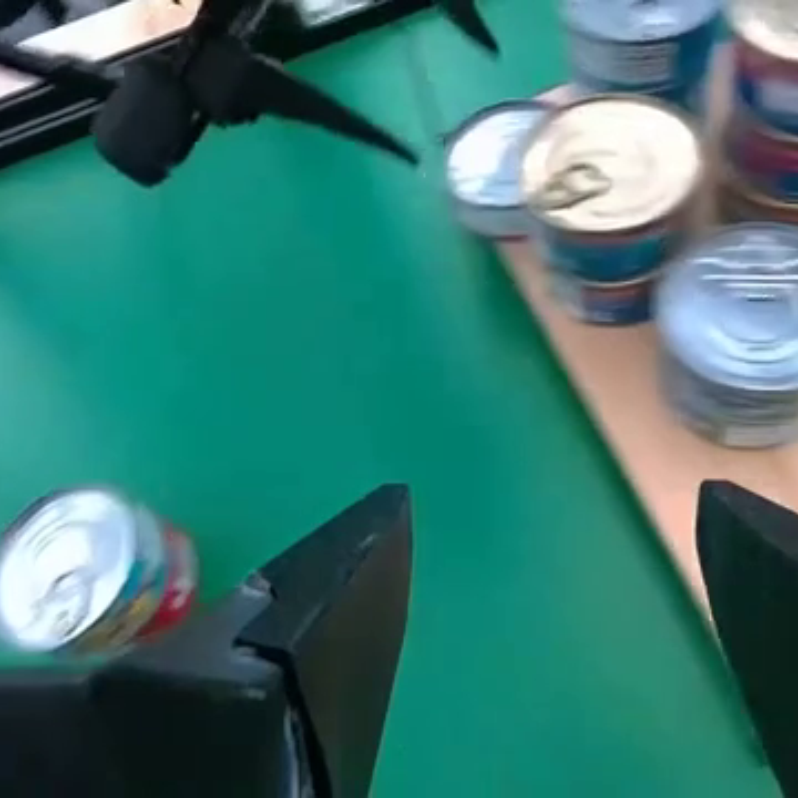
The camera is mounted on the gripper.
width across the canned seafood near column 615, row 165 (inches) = 3.1
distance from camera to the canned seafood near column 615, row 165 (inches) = 13.4
